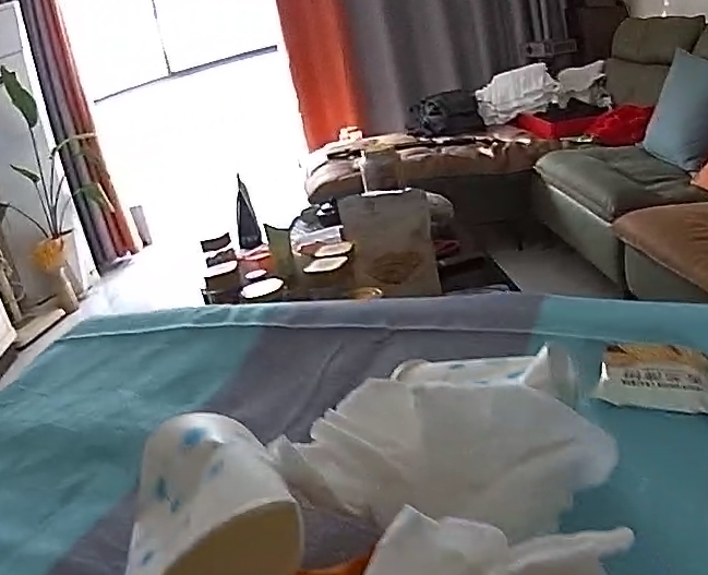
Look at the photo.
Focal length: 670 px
The extra depth of the surface at 704,75 over the surface at 85,446 is 1.60 m.
Given the surface at 141,94 and the surface at 669,63, the farther one from the lens is the surface at 141,94.
The surface at 91,22 lies at roughly 3.65 m from the camera.
From the look of it, the surface at 704,567 is 0.20 m from the camera.
The scene depth at the surface at 127,120 is 3.89 m.
